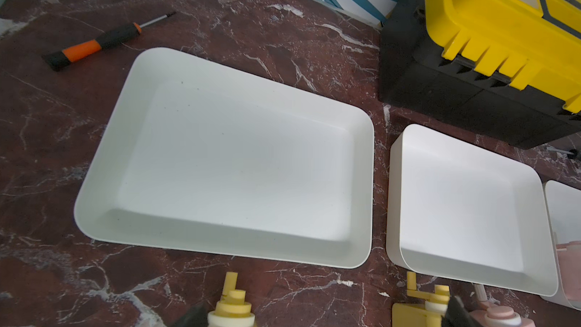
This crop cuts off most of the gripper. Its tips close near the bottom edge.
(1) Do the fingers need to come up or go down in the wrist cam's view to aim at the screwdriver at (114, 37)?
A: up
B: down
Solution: A
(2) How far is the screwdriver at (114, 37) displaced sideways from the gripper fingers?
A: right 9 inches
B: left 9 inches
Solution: B
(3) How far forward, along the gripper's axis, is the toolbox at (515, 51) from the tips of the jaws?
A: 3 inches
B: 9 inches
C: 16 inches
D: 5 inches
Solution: B
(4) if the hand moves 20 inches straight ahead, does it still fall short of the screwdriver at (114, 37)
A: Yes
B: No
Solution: B
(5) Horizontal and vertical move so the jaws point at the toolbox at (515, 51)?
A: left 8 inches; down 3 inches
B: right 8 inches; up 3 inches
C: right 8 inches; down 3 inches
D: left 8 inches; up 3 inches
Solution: B
